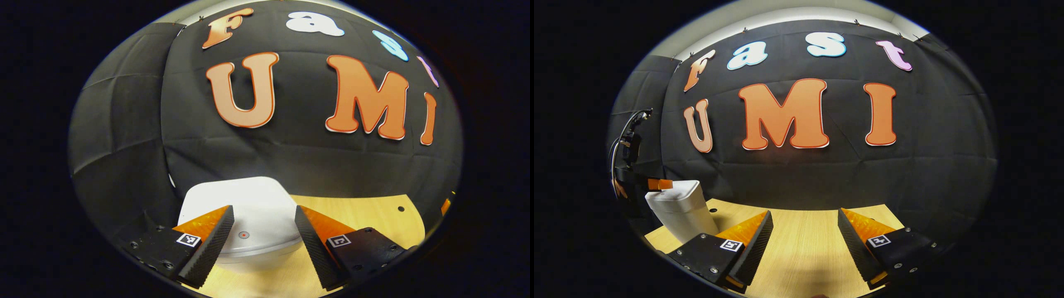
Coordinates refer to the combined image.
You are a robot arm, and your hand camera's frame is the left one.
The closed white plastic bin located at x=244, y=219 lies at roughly 21 centimeters from the camera.
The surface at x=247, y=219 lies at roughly 21 centimeters from the camera.
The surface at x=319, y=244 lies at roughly 7 centimeters from the camera.
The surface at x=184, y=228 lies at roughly 9 centimeters from the camera.
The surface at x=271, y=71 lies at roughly 36 centimeters from the camera.
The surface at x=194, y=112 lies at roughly 53 centimeters from the camera.
